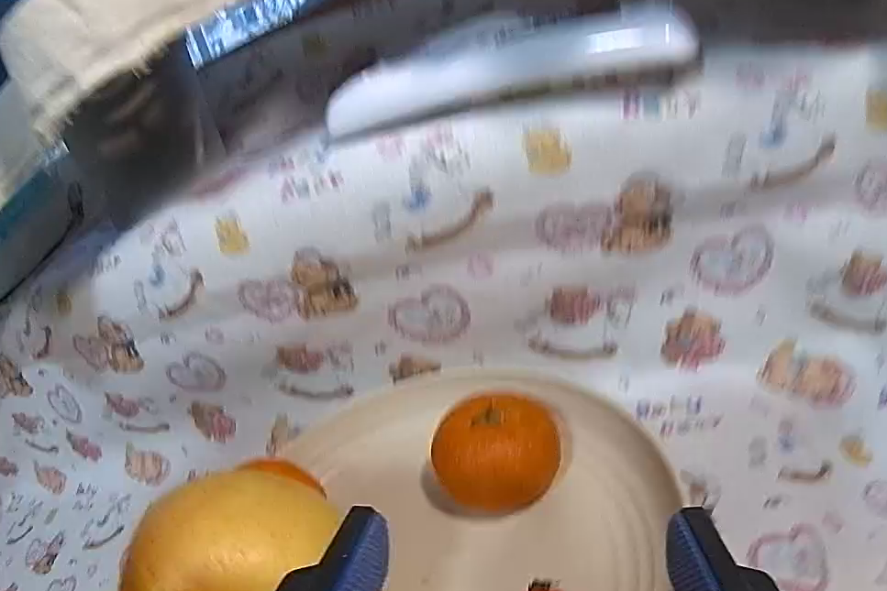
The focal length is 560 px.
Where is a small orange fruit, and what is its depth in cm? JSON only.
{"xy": [494, 449], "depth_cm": 20.4}
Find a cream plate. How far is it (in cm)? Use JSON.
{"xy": [597, 531], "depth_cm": 19.9}
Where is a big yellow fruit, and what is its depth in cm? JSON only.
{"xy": [209, 552], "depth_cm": 12.4}
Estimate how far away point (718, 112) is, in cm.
17.4
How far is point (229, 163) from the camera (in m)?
0.25
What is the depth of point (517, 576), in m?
0.19
